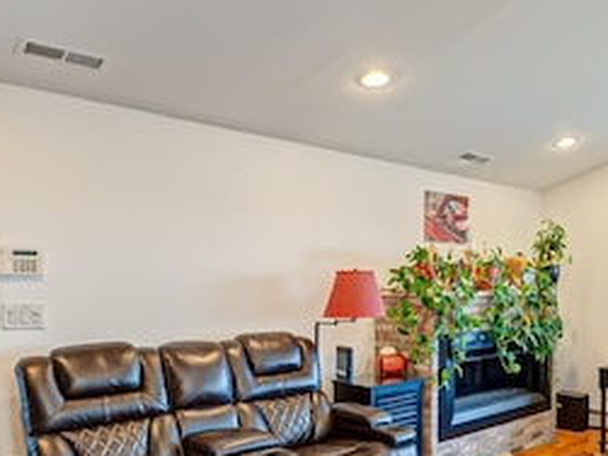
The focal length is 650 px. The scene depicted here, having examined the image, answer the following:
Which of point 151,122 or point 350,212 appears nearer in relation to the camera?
point 151,122

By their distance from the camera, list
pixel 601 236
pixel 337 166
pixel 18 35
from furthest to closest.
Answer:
pixel 601 236 > pixel 337 166 > pixel 18 35

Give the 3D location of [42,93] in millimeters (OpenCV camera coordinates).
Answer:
(-1202, -627, 3738)

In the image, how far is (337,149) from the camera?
4.73 metres

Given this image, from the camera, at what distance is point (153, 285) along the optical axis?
13.0 feet

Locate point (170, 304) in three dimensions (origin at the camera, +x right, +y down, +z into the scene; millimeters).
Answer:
(-705, 463, 4018)

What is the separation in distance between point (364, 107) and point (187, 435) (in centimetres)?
215

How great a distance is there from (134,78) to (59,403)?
1.61 metres

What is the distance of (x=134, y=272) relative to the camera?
12.8 ft

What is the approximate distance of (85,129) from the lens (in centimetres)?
384

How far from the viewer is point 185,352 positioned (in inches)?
144

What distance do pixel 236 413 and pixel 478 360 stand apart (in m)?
2.24

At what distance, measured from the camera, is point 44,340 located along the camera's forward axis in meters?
3.63

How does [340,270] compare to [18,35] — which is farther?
[340,270]

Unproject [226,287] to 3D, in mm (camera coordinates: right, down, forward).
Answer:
(-422, 387, 4220)

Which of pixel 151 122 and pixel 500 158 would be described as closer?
pixel 151 122

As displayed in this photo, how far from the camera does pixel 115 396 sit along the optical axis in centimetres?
340

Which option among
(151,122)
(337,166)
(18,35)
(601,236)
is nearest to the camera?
(18,35)

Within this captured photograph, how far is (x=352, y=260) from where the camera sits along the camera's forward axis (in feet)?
15.7

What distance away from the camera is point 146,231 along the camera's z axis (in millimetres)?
3978

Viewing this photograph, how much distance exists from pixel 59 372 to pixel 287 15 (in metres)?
1.95

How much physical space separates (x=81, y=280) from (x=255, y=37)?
1537 millimetres

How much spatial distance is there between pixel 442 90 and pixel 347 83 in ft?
2.00
